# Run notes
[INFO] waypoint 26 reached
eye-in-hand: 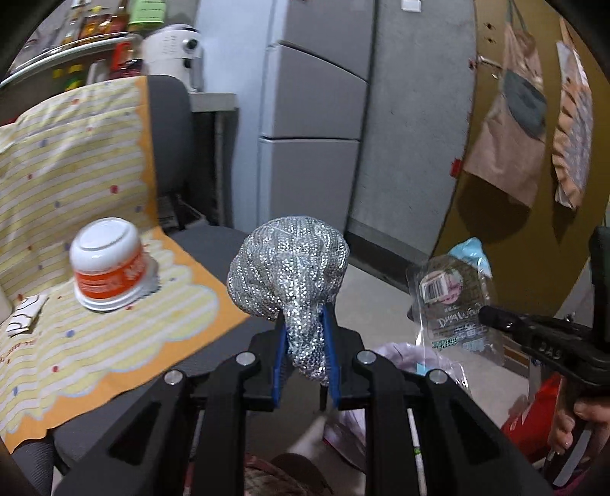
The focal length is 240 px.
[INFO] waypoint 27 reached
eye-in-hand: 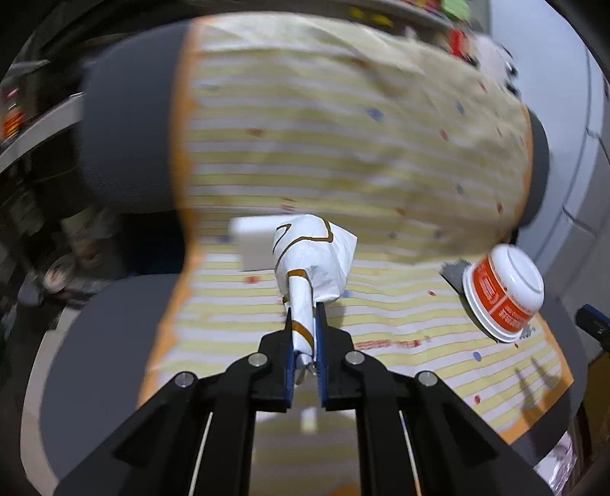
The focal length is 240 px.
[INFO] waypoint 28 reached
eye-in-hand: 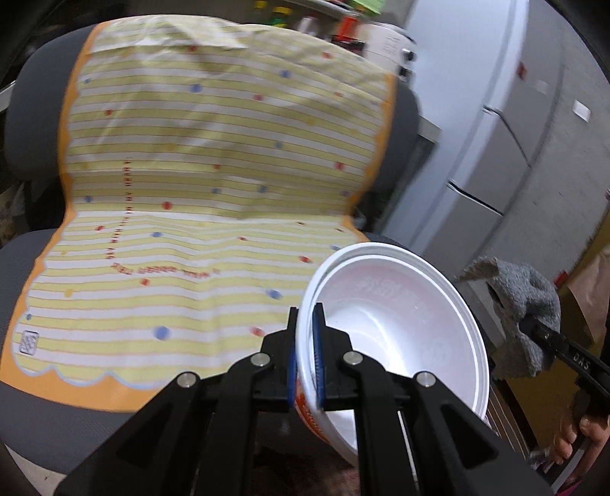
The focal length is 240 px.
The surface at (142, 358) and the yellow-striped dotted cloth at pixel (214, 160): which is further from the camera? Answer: The yellow-striped dotted cloth at pixel (214, 160)
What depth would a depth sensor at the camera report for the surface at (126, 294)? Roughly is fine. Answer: 20 cm
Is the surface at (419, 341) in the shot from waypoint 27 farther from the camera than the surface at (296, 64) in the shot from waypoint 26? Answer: No
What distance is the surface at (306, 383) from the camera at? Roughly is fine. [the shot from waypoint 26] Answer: 65 cm
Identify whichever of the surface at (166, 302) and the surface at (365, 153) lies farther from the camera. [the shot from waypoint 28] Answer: The surface at (365, 153)
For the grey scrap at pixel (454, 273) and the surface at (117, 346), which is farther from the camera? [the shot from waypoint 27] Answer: The grey scrap at pixel (454, 273)
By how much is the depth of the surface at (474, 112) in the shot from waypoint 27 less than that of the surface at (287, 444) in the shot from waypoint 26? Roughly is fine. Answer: 24 cm
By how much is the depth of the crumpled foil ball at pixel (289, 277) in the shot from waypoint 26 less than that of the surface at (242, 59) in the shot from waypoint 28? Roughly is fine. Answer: 14 cm
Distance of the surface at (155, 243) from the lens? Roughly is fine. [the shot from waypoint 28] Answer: 27 cm
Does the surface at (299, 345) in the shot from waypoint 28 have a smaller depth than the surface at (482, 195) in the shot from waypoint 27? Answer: Yes
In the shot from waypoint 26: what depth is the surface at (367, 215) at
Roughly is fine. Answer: 110 cm
